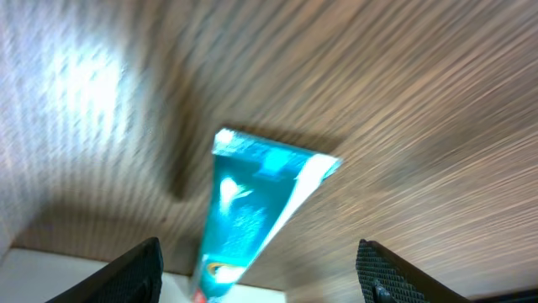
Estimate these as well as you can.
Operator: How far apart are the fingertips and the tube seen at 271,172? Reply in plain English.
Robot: Distance from the fingertips to the tube seen at 271,172: 3.4 cm.
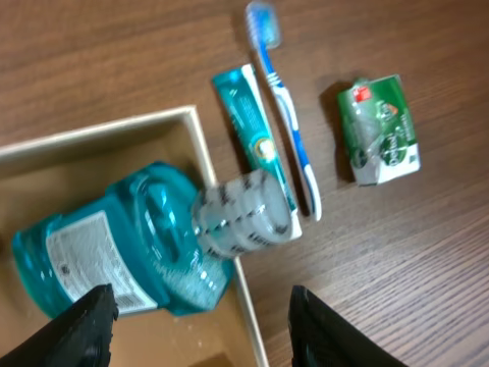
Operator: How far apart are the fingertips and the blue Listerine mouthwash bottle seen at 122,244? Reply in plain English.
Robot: Distance from the fingertips to the blue Listerine mouthwash bottle seen at 122,244: 7.3 cm.
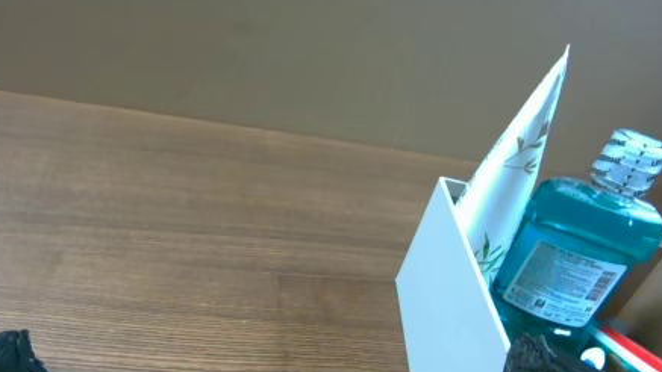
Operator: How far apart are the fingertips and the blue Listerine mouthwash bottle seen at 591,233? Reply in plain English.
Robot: Distance from the fingertips to the blue Listerine mouthwash bottle seen at 591,233: 29.4 cm.
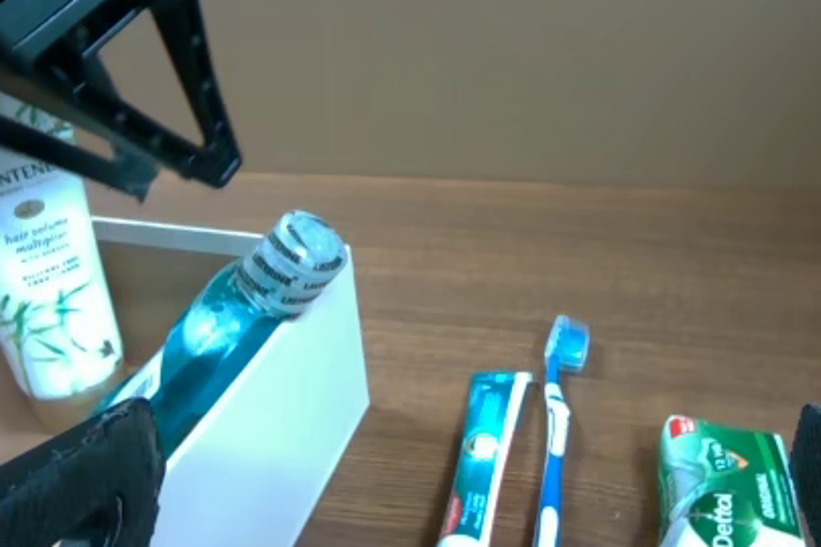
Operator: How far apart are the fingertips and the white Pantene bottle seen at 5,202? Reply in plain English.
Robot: Distance from the fingertips to the white Pantene bottle seen at 5,202: 29.7 cm.
